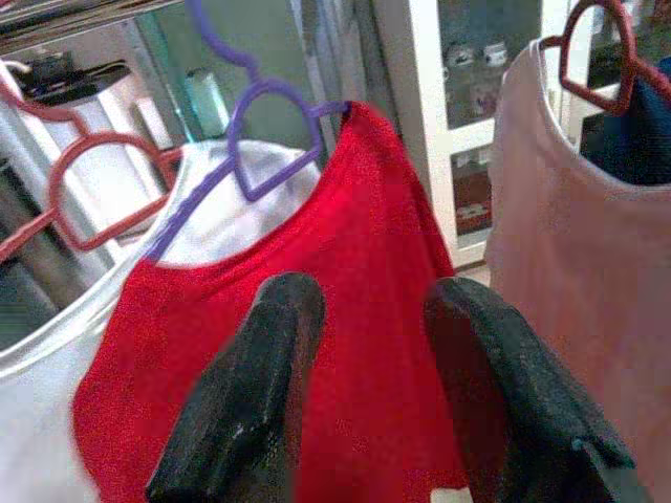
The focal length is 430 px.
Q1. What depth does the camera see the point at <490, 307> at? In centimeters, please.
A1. 7.7 cm.

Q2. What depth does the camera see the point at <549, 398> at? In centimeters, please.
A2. 6.0 cm.

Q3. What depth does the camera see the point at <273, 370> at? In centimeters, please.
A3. 6.4 cm.

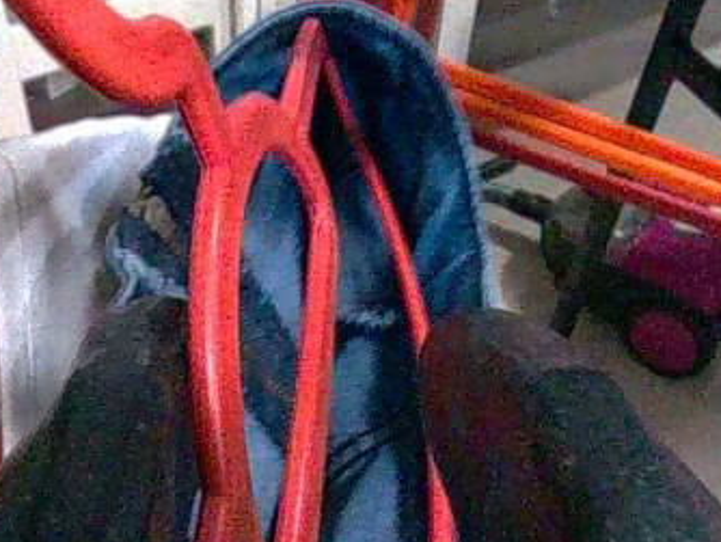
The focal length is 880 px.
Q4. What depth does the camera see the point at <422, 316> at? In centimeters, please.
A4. 20.9 cm.

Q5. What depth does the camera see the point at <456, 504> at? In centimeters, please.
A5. 8.9 cm.

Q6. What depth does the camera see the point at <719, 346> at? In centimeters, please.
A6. 116.3 cm.

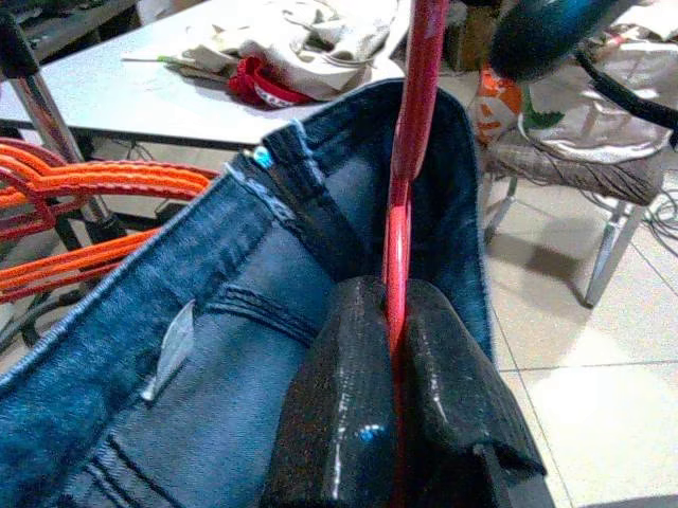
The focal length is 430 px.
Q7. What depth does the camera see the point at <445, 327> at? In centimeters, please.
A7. 7.0 cm.

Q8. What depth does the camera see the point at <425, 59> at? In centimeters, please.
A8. 7.2 cm.

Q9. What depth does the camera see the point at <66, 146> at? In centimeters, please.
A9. 33.2 cm.

